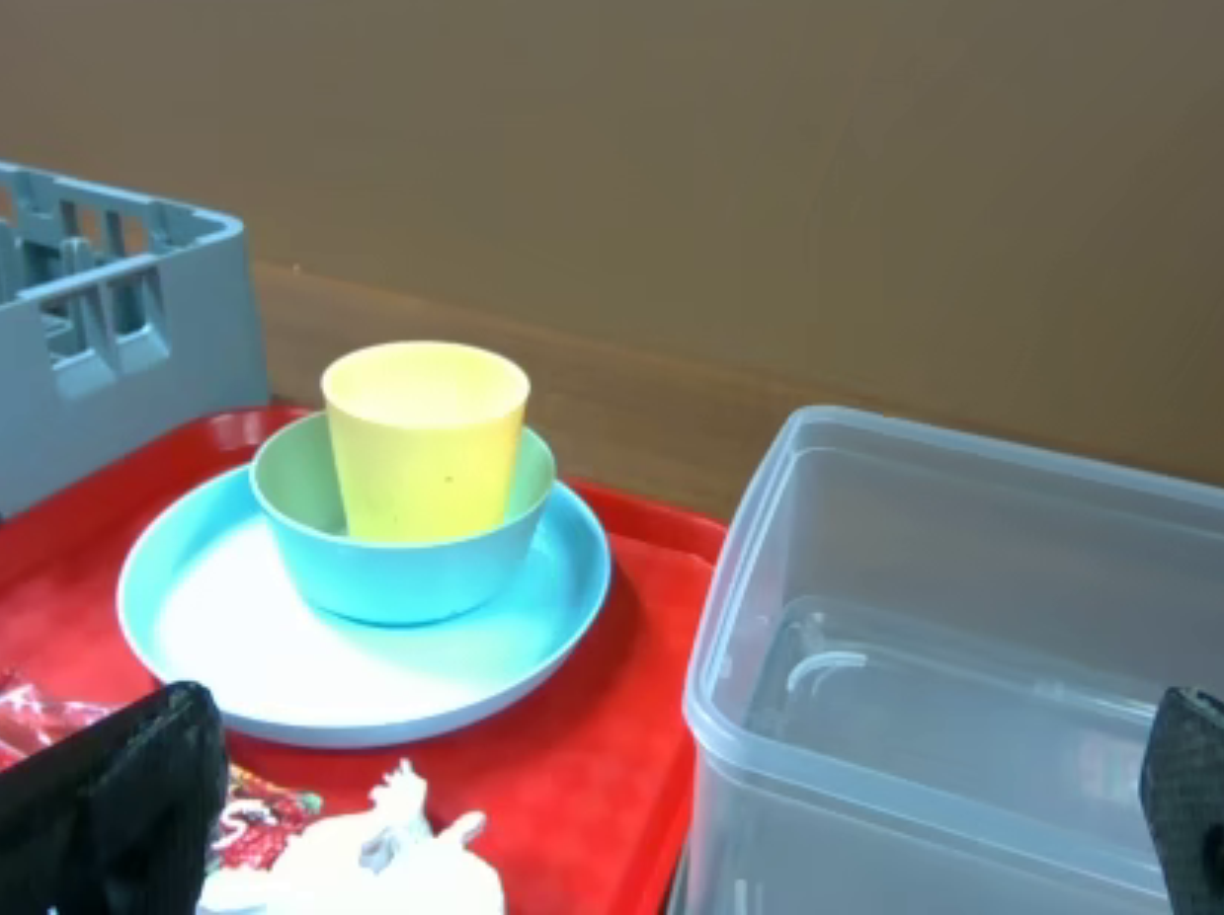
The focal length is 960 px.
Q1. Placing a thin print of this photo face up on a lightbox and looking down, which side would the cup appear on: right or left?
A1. left

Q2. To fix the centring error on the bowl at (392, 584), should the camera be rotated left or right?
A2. left

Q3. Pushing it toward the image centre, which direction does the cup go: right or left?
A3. right

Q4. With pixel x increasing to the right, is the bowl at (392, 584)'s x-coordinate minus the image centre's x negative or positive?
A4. negative

